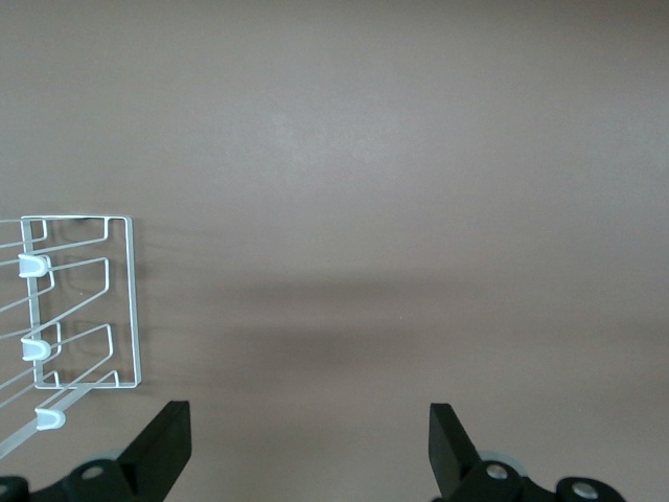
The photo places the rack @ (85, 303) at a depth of 49.8cm.
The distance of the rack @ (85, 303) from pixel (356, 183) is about 37.0cm.
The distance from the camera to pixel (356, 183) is 51.4cm.
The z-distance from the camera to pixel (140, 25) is 48.3cm.
